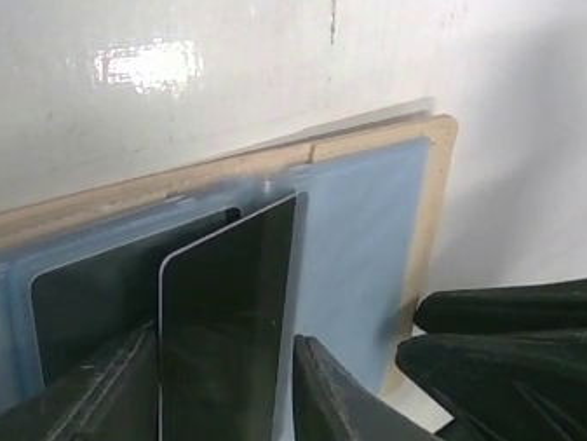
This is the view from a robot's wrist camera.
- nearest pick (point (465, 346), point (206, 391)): Point (206, 391)
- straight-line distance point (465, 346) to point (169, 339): 0.094m
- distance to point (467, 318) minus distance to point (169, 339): 0.078m
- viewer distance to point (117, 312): 0.140m
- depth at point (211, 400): 0.171m
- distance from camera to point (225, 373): 0.172m
